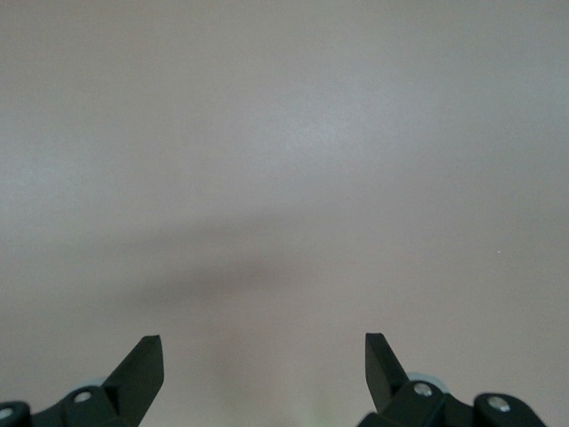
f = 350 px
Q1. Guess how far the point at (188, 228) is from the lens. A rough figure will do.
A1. 63 cm

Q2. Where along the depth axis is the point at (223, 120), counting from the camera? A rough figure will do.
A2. 61 cm

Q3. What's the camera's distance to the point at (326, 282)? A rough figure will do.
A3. 65 cm

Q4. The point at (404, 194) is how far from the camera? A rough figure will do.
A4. 63 cm

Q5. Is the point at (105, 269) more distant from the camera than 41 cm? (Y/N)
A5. Y

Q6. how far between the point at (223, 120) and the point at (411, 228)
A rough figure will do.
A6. 39 cm

